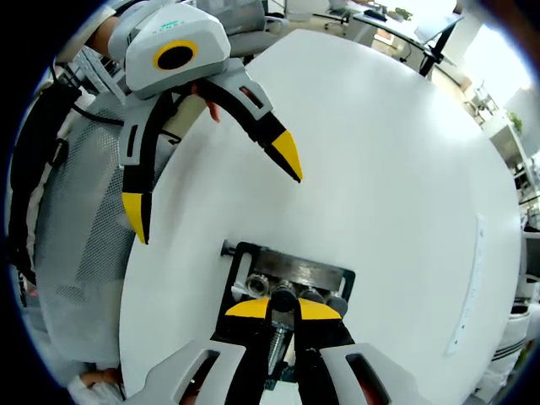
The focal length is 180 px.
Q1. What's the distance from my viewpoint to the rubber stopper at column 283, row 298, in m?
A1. 0.120 meters

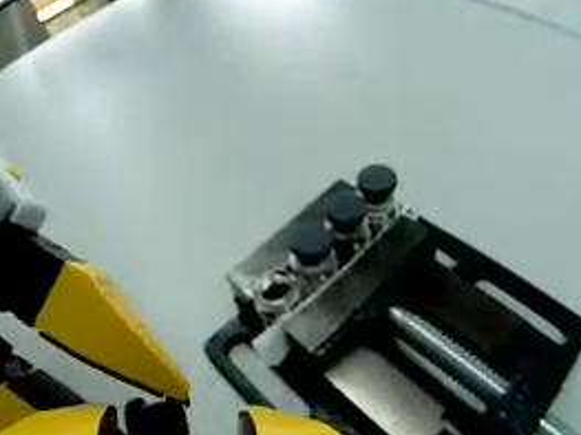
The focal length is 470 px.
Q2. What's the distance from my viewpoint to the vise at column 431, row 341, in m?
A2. 0.183 meters

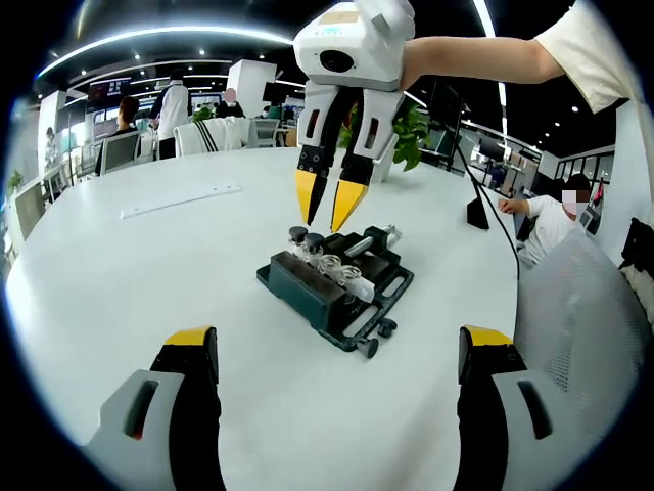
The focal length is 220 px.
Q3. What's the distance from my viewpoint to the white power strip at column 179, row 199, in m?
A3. 0.371 meters

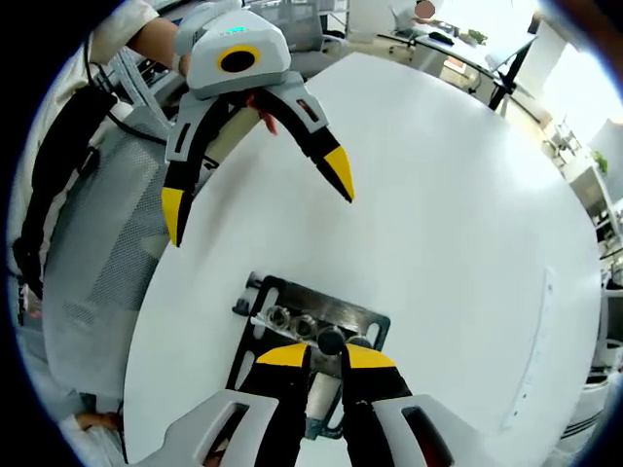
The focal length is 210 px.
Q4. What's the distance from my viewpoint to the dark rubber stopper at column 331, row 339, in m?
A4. 0.121 meters

